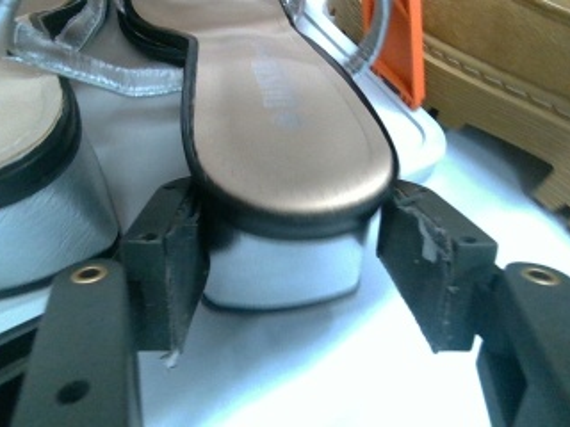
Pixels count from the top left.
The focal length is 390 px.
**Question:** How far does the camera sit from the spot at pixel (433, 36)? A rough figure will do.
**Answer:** Approximately 18 centimetres.

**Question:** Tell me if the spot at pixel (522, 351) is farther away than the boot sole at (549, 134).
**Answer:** no

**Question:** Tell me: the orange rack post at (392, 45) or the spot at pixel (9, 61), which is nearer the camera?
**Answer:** Looks like the spot at pixel (9, 61).

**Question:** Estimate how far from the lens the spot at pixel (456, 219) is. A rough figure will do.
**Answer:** 8 centimetres or so.

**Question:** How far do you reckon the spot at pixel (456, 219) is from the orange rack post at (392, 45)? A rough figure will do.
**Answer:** It comes to 13 centimetres.

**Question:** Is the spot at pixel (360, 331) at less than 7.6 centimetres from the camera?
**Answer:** no

